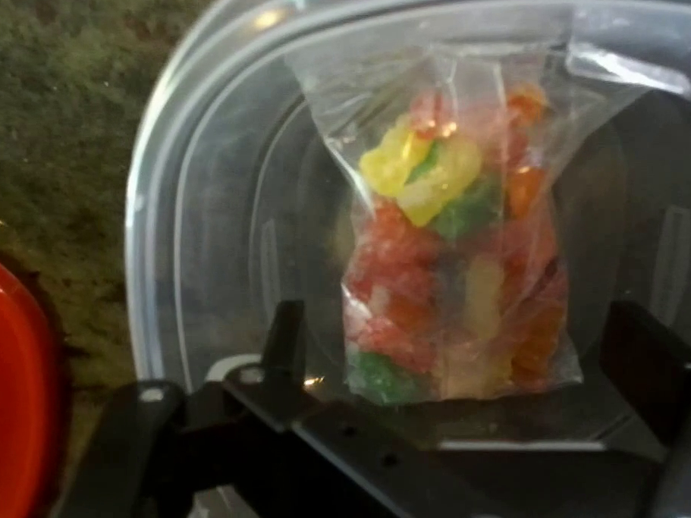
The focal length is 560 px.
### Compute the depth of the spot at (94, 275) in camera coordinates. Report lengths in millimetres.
Approx. 204 millimetres.

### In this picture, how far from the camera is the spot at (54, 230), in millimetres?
Approx. 198 millimetres.

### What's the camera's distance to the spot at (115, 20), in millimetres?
Approx. 174 millimetres.

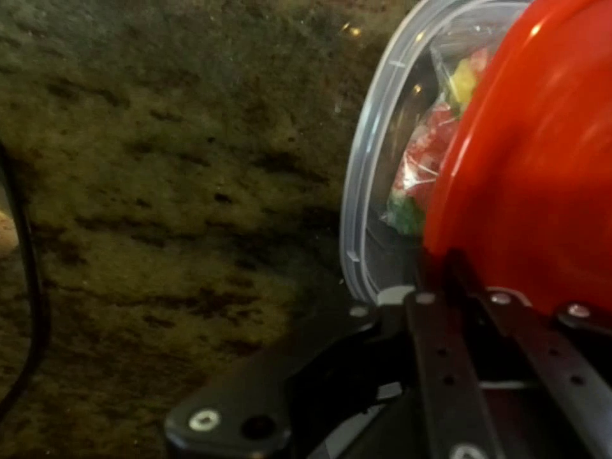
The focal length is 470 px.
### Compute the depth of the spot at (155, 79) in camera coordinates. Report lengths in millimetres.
Approx. 241 millimetres.

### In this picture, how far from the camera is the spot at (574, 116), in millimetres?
Approx. 150 millimetres.

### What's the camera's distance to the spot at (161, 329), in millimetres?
Approx. 299 millimetres.

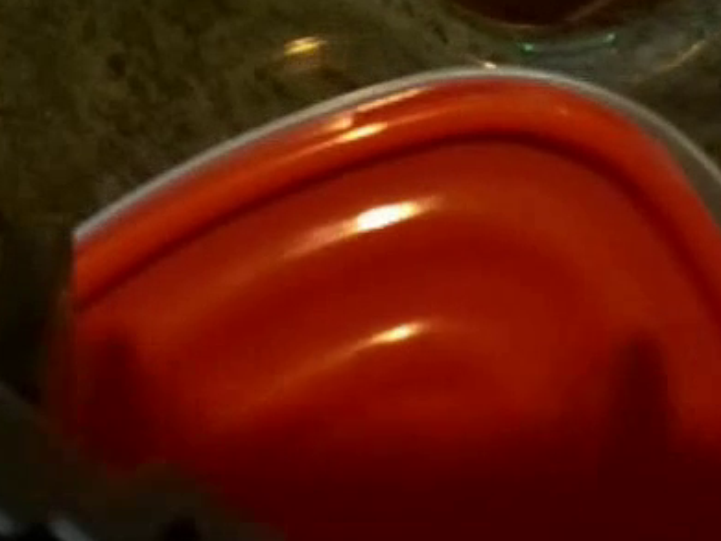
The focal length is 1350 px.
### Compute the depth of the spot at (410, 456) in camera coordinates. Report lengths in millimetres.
Approx. 259 millimetres.

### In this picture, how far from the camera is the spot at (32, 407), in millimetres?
Approx. 123 millimetres.

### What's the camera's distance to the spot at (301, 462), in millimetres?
Approx. 256 millimetres.

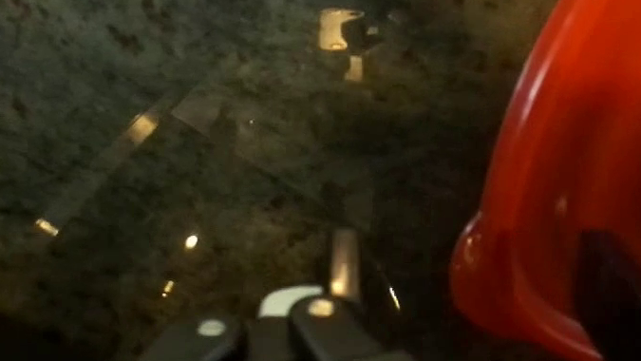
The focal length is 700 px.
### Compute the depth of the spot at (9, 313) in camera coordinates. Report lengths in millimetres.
Approx. 246 millimetres.

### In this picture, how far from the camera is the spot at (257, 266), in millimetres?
Approx. 225 millimetres.

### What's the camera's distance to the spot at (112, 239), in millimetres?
Approx. 228 millimetres.

